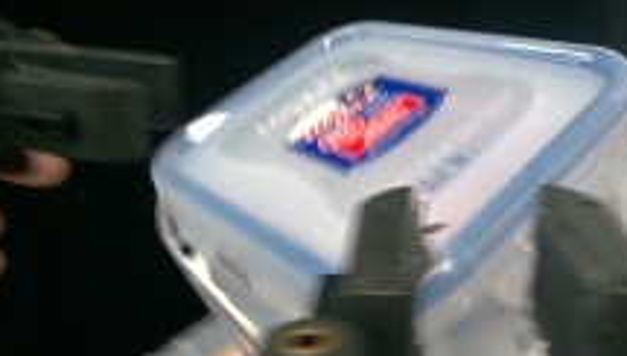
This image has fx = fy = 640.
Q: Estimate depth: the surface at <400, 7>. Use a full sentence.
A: Relative to the camera, the surface at <400, 7> sits at a depth of 140.5 cm.
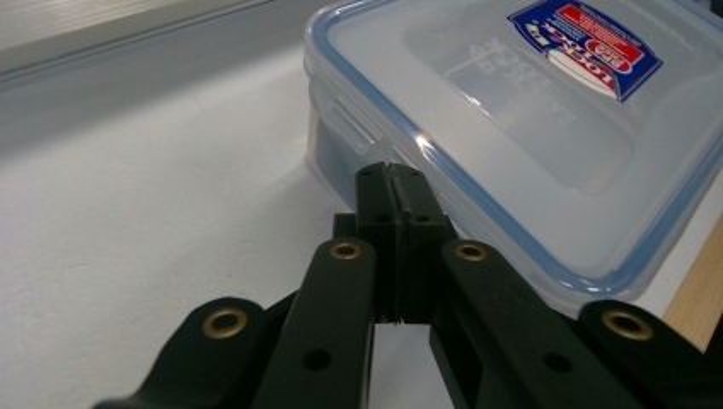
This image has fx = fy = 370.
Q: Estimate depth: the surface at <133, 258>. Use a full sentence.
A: Relative to the camera, the surface at <133, 258> sits at a depth of 13.6 cm.
